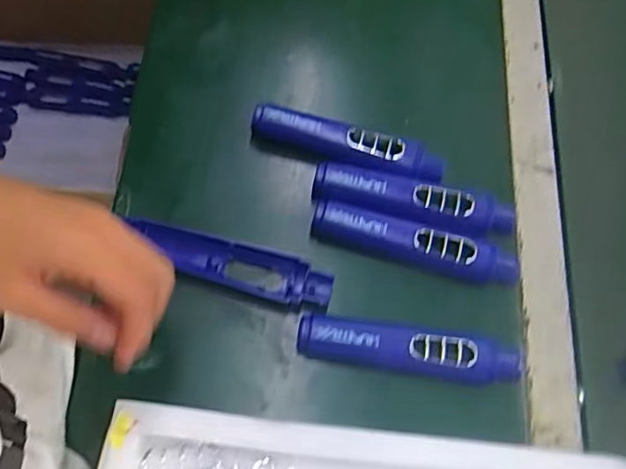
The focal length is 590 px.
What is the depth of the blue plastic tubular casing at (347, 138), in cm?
52.1
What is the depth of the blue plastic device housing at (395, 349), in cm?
45.1
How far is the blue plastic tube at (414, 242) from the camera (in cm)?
48.8
